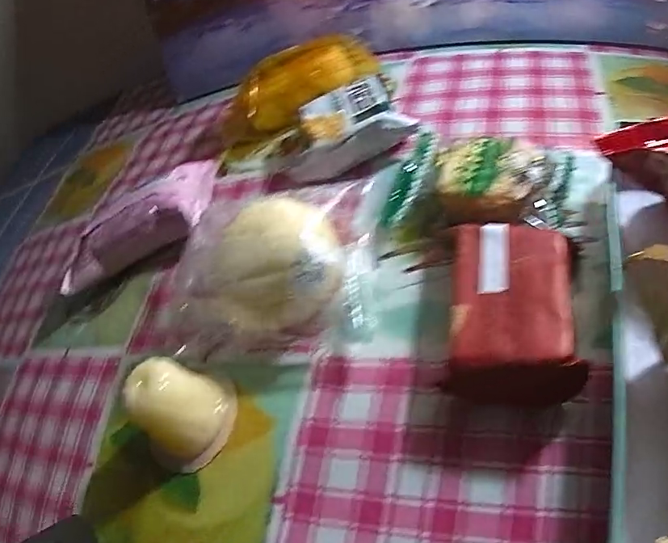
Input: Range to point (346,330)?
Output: Point (346,330) is at a depth of 8.2 inches.
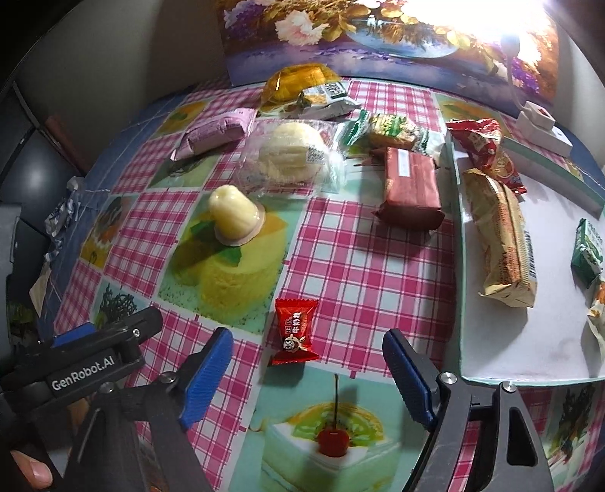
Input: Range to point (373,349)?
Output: Point (373,349) is at a depth of 5.4 inches.
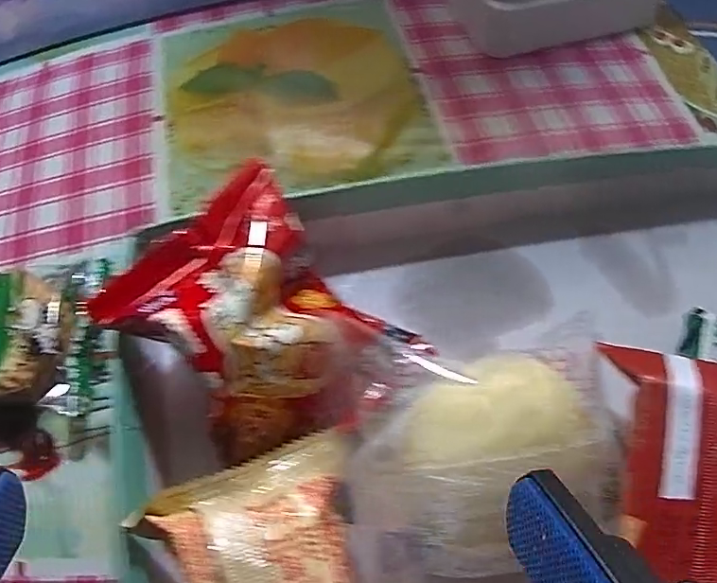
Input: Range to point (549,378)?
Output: Point (549,378) is at a depth of 6.0 inches.
